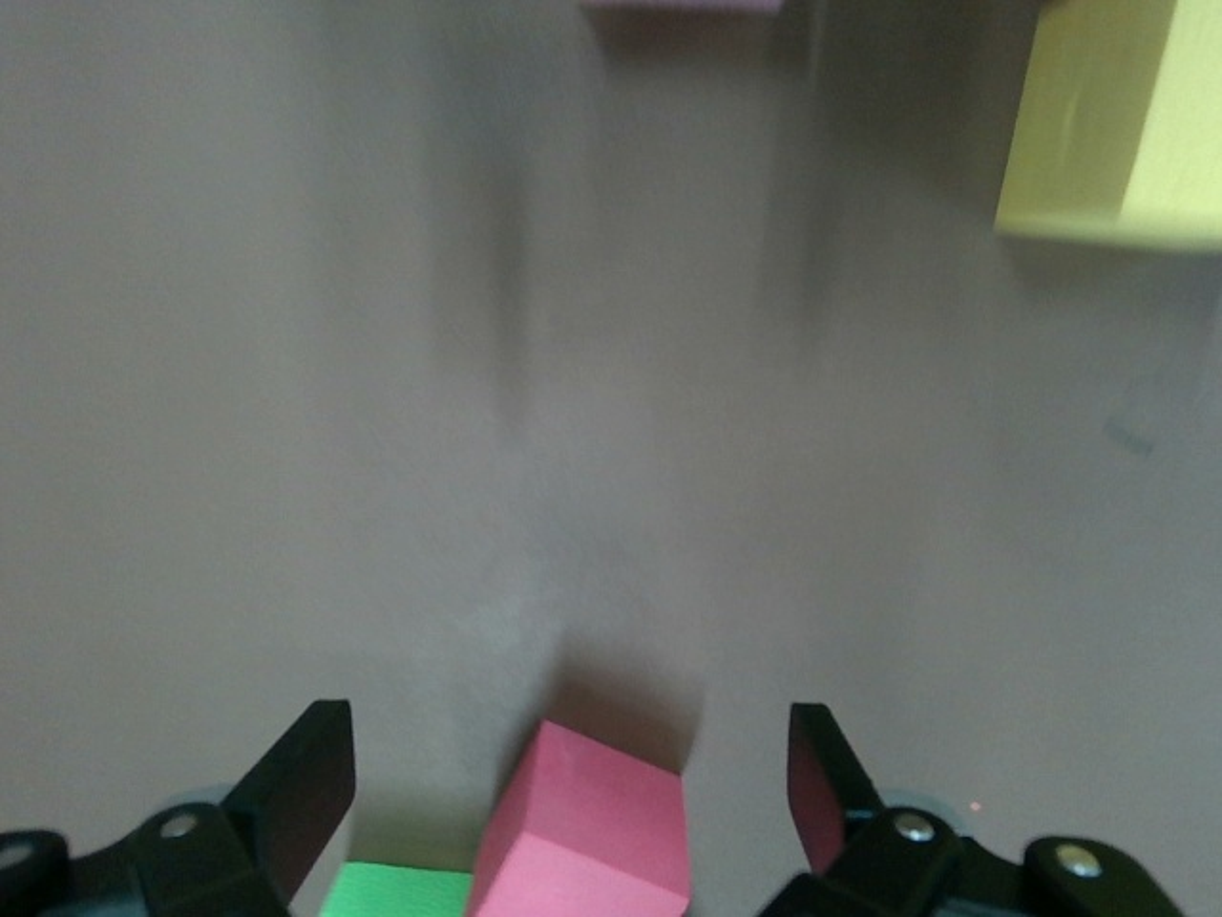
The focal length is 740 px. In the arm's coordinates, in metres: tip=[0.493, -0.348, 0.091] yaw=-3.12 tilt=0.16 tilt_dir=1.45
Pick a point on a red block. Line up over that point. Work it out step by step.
Red block: at (583, 824)
Spot straight below the gripper: (593, 573)
Gap right in the picture ≈ -0.002 m
Gap up in the picture ≈ -0.068 m
Picture right, in the arm's axes = (cos(yaw), sin(yaw)) = (cos(-3.12), sin(-3.12)) = (-1.000, -0.022)
Picture up, in the arm's axes = (-sin(yaw), cos(yaw)) = (0.022, -1.000)
Move = gap right × picture right + gap up × picture up = -0.002 × (-1.000, -0.022) + (-0.068) × (0.022, -1.000) = (0.001, 0.068) m
New position = tip + move = (0.493, -0.348) + (0.001, 0.068) = (0.494, -0.280) m
Distance to move = √(0.001² + 0.068²) = 0.068 m
Lined up before moving (within 0.02 m)? 0.068 ≥ 0.02, so no
